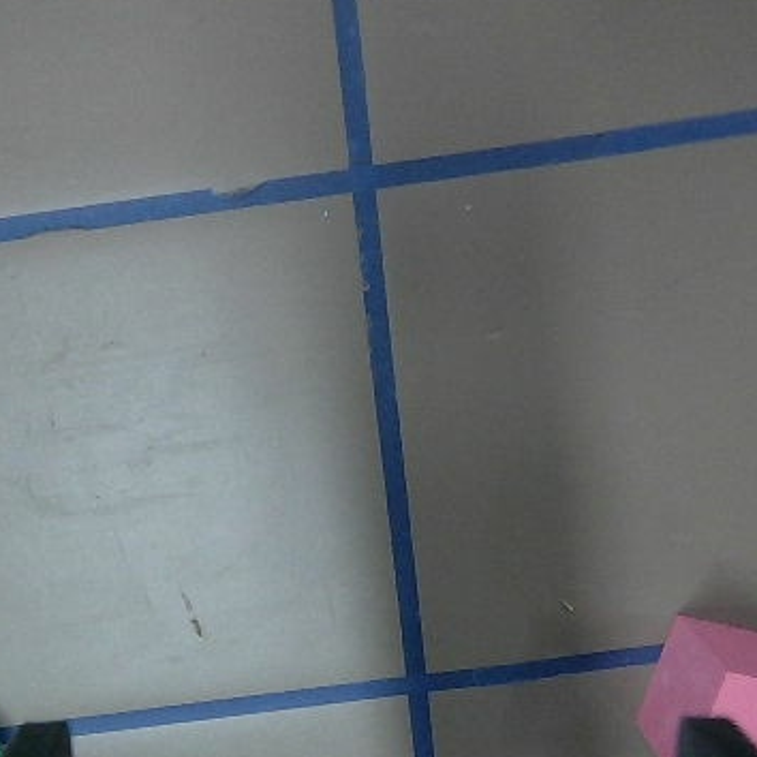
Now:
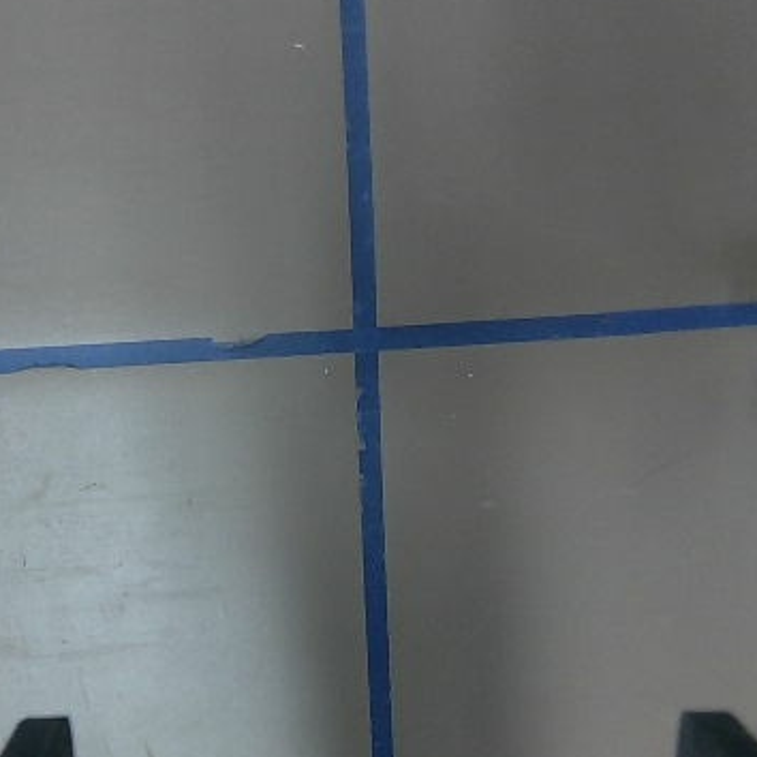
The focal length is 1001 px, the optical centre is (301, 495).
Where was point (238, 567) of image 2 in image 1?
[255, 415]
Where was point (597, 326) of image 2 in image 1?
[593, 147]
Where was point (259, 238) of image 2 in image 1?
[250, 84]
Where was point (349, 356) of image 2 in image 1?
[347, 196]
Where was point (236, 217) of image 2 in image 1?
[225, 64]
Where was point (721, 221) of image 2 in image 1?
[715, 27]
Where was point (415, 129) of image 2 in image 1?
out of view
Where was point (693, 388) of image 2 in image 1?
[695, 203]
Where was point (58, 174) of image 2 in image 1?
[50, 35]
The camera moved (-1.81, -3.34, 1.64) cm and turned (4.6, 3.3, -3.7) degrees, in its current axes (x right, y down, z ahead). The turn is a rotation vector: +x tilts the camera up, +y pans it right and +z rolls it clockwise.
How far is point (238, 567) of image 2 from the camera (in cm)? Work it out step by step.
Match in image 1: (255, 415)
Lens distortion: small
Corrected for the turn = (255, 415) rotated by (-4.6, -3.3, 3.7) degrees = (200, 491)
Parallax in y = 491 − 567 = -76 px
Pixels from centre = 491 − 495 = -4 px
Depth = (focal length × move down − pixels from centre × move ahead) / parallax = (1001 × (-3.34) − (-4) × 1.64) / (-76) = (-3343.34 − (-6.56)) / (-76) = -3336.78 / (-76) = 43.9 cm
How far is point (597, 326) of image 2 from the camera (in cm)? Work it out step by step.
Match in image 1: (593, 147)
Lens distortion: small
Corrected for the turn = (593, 147) rotated by (-4.6, -3.3, 3.7) degrees = (544, 256)
Parallax in y = 256 − 326 = -70 px
Pixels from centre = 256 − 495 = -239 px
Depth = (focal length × move down − pixels from centre × move ahead) / parallax = (1001 × (-3.34) − (-239) × 1.64) / (-70) = (-3343.34 − (-391.96)) / (-70) = -2951.38 / (-70) = 42.2 cm
